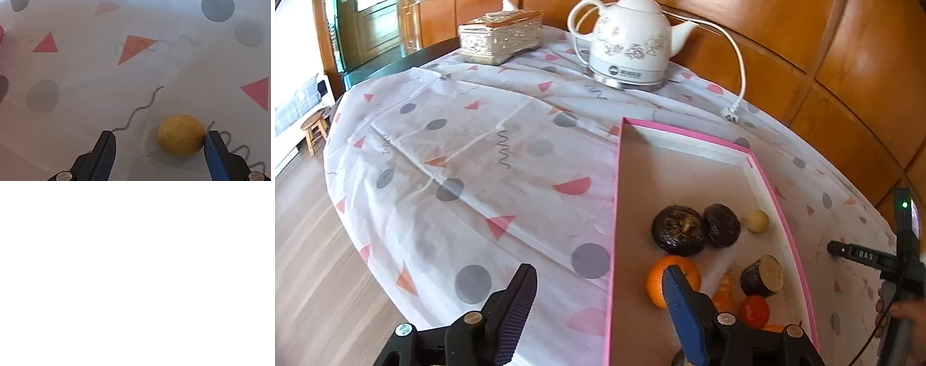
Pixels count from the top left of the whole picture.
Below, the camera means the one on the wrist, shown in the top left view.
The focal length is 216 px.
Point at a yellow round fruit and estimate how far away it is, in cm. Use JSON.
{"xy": [181, 135], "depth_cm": 12.2}
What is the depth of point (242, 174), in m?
0.079
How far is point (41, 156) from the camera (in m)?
0.129
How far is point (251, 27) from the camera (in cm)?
17.5
